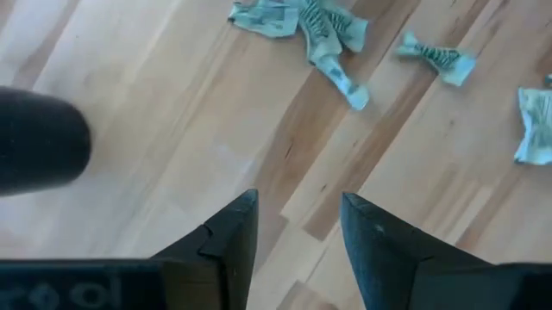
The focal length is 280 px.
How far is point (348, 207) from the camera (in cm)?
10.7
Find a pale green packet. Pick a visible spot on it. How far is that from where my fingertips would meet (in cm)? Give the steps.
Where the fingertips would meet: at (303, 206), depth ~ 11.0 cm
Pale green packet: at (453, 63), depth ~ 21.5 cm
Ahead = object depth - fingertip depth = 21.5 - 11.0 = 10.5 cm
Right of the fingertips ~ 12.6 cm
Down from the fingertips ~ -9.2 cm
Distance = sqrt(ahead**2 + right**2 + down**2) = sqrt(10.5**2 + 12.6**2 + (-9.2)**2) = 18.8 cm
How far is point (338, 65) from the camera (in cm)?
21.8
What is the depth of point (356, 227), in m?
0.096
